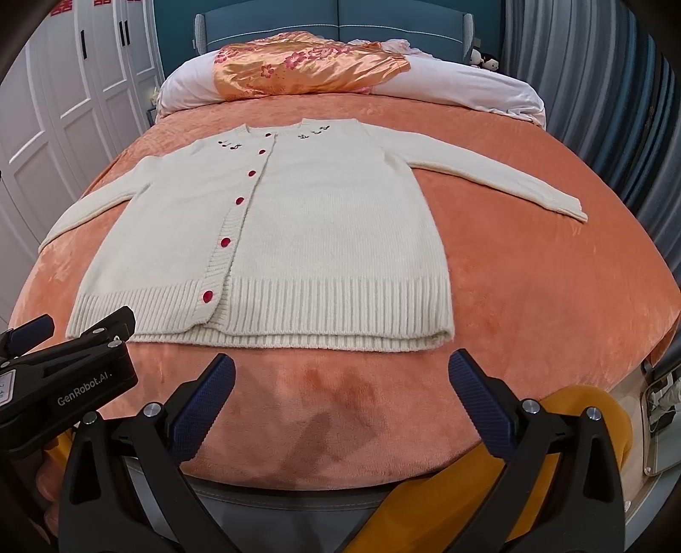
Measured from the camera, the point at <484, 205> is 33.5 cm away.
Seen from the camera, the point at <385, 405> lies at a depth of 17.9 cm.
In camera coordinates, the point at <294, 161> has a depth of 40.2 cm.
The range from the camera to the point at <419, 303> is 22.7 cm.
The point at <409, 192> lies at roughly 33.3 cm from the camera.
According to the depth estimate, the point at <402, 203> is 31.9 cm from the camera.
